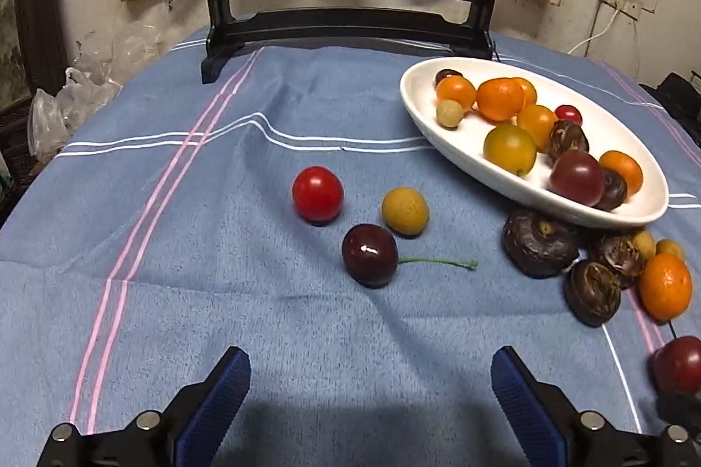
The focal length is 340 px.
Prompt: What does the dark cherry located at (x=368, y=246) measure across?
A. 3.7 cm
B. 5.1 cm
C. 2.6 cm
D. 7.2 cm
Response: C

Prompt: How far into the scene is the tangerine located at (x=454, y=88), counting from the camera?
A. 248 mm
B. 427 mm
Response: A

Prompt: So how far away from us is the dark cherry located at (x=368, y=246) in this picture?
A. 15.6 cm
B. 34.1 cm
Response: A

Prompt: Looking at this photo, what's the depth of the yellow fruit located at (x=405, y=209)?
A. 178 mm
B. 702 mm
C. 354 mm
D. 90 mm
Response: A

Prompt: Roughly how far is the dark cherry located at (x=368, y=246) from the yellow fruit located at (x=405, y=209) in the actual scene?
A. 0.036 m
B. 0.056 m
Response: A

